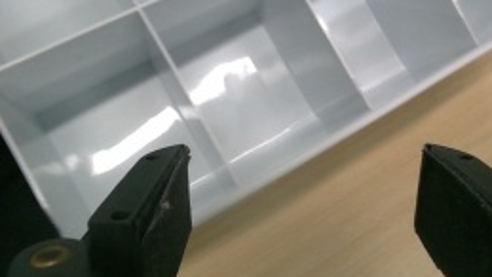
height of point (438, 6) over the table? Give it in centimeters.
Its height is 5.2 centimeters.
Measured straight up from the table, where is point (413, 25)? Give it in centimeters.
It's 3.0 centimeters up.
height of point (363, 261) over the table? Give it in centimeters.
It's 0.0 centimeters up.
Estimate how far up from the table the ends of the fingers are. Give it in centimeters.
I'd estimate 10.0 centimeters.
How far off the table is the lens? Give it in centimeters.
The camera is at 20.9 centimeters.
